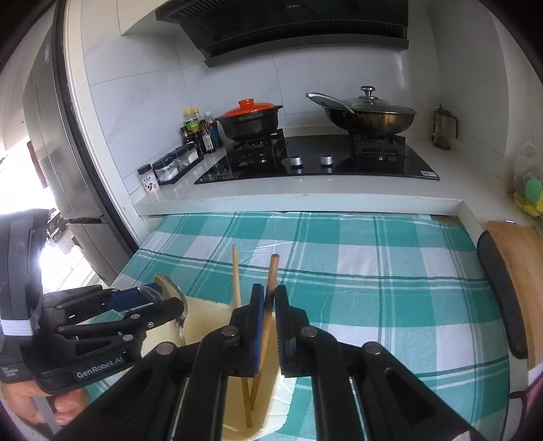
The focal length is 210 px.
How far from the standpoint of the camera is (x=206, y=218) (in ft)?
1.861

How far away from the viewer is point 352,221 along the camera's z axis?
439mm

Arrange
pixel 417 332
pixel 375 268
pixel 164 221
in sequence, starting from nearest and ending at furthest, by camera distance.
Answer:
pixel 417 332, pixel 375 268, pixel 164 221

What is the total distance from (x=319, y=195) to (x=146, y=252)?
48.1 centimetres

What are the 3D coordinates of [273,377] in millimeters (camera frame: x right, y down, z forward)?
(5, 114, 137)

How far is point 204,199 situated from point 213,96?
680mm

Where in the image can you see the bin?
(204, 315)

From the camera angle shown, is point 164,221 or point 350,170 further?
point 164,221

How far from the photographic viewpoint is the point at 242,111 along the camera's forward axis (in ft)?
1.972

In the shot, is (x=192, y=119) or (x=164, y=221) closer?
(x=164, y=221)

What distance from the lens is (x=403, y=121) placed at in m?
0.442

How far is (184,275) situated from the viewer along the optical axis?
0.418 meters

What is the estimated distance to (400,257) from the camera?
1.109 ft

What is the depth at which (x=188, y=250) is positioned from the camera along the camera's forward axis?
1.585 ft

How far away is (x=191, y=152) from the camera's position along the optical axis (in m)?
0.823

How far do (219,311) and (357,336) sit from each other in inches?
7.80

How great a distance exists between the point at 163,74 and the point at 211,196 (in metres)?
0.736

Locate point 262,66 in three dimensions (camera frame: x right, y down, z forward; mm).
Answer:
(-23, -763, 724)
